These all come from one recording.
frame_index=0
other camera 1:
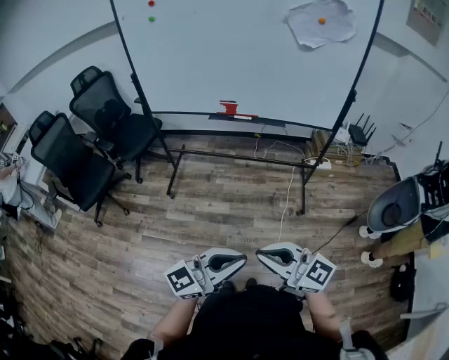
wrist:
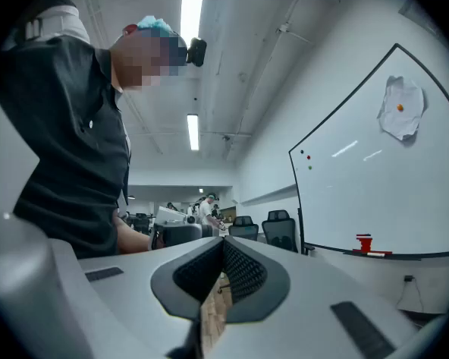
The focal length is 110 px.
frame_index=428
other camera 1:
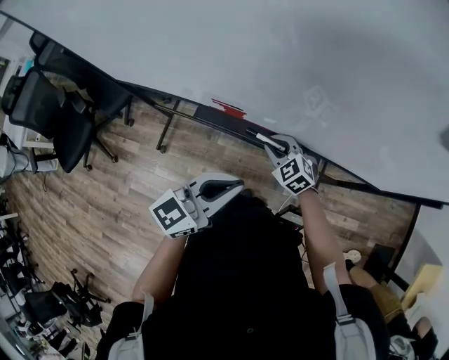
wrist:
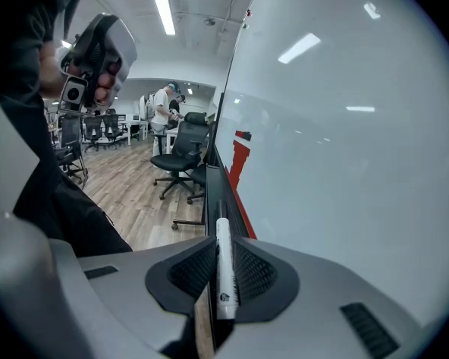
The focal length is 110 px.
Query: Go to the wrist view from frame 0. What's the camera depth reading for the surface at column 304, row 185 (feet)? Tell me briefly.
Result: Close to 2.8 ft.
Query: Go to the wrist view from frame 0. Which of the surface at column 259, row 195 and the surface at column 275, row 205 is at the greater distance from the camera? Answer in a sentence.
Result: It would be the surface at column 259, row 195.
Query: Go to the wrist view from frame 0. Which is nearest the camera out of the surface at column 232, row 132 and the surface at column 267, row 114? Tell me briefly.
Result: The surface at column 267, row 114, I think.
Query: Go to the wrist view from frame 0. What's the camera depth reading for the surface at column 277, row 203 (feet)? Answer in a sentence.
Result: It's 6.4 ft away.
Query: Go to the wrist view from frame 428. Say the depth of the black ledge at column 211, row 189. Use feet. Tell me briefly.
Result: Depth: 0.8 ft.
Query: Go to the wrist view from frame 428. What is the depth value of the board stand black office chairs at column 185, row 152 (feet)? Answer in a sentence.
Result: That's 5.1 ft.
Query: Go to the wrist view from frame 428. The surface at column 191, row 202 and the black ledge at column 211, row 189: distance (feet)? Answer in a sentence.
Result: They're about 3.9 ft apart.
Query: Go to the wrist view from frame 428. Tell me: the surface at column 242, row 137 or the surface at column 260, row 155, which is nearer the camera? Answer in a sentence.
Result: The surface at column 260, row 155 sits closer.
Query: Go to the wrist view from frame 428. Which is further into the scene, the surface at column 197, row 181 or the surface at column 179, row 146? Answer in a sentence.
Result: The surface at column 179, row 146 is further.
